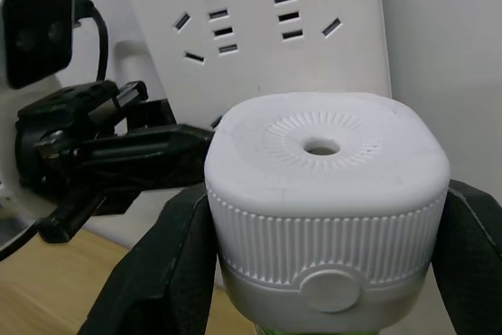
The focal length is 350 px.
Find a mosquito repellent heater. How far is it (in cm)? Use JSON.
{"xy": [327, 197], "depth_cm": 6.7}
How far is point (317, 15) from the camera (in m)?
0.116
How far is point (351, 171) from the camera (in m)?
0.074
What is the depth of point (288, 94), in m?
0.110
